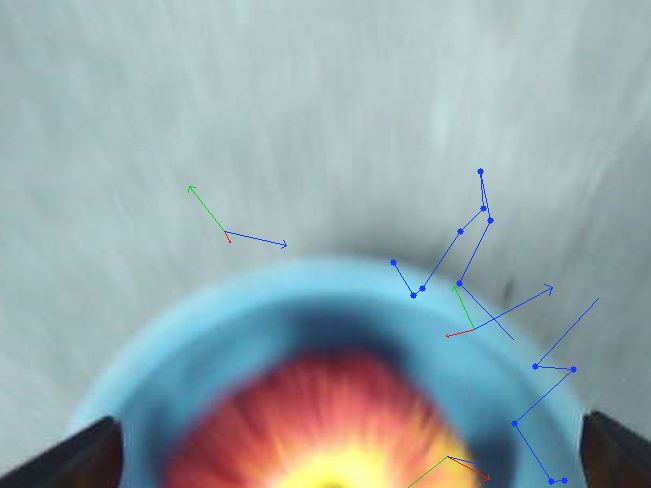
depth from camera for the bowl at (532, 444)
Roughly 17.1 cm
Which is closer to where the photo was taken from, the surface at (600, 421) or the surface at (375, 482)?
The surface at (600, 421)
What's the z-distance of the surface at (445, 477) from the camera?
Roughly 14.3 cm
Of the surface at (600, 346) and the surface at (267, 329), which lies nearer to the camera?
The surface at (267, 329)
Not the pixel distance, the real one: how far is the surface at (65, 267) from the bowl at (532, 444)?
Roughly 14.2 cm
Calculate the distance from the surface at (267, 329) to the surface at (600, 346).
Roughly 10.1 cm
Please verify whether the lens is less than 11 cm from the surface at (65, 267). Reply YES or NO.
NO
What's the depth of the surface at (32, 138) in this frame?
Roughly 22.7 cm
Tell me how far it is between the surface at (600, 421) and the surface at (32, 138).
Roughly 18.4 cm
